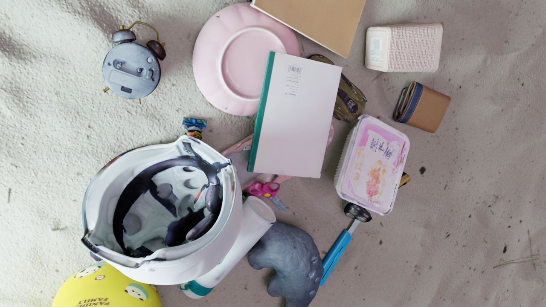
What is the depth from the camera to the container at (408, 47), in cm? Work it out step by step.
Edge pixels: (365, 47), (441, 47)
Physical size across the line of sight ≈ 14.3 cm
Size in pixels = 441 - 365 = 76 px
Focal length ≈ 390 px
Depth = focal length * physical size / size in pixels = 390 * 14.3 / 76 = 73.4 cm
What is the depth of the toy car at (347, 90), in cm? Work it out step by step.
Edge pixels: (319, 54), (349, 123)
Physical size across the line of sight ≈ 14.3 cm
Size in pixels = sqrt((349 - 319)^2 + (123 - 54)^2) = 75 px
Depth = focal length * physical size / size in pixels = 390 * 14.3 / 75 = 74.4 cm
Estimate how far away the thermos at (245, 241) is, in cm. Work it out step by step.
Edge pixels: (265, 202), (190, 298)
Physical size across the line of sight ≈ 22.5 cm
Size in pixels = sqrt((265 - 190)^2 + (298 - 202)^2) = 122 px
Depth = focal length * physical size / size in pixels = 390 * 22.5 / 122 = 71.9 cm
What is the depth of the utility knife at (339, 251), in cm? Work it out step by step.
Edge pixels: (358, 220), (319, 285)
Physical size across the line of sight ≈ 17.0 cm
Size in pixels = sqrt((358 - 319)^2 + (285 - 220)^2) = 76 px
Depth = focal length * physical size / size in pixels = 390 * 17.0 / 76 = 87.2 cm
